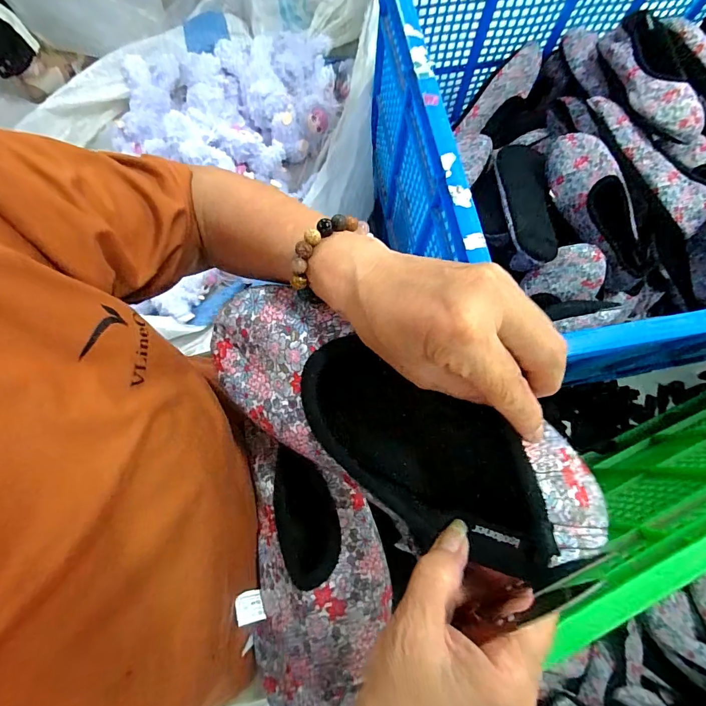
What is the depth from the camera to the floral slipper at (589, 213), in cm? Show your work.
Edge pixels: (558, 136), (633, 287)
Actual size across the line of sight ~ 27.2 cm
Size in the image = sqrt((633 - 558)**2 + (287 - 136)**2) = 169 px
Focal length ~ 400 px
Depth = focal length * actual size / size in the image = 400 * 27.2 / 169 = 64.4 cm
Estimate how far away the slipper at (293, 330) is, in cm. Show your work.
Edge pixels: (212, 329), (607, 537)
Actual size across the line of sight ~ 26.5 cm
Size in the image = sqrt((607 - 212)**2 + (537 - 329)**2) = 446 px
Depth = focal length * actual size / size in the image = 400 * 26.5 / 446 = 23.8 cm
